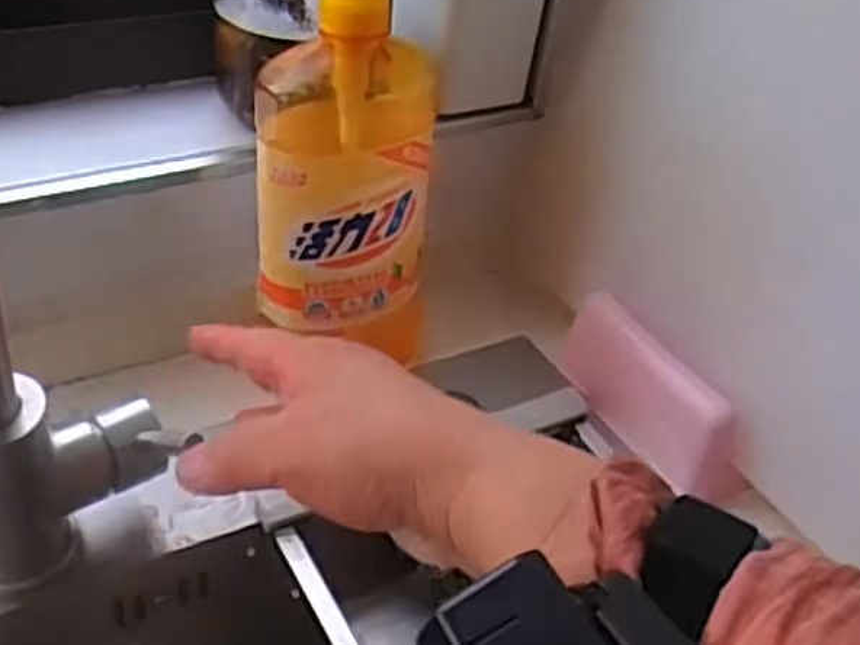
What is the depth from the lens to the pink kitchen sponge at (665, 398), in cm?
54.1
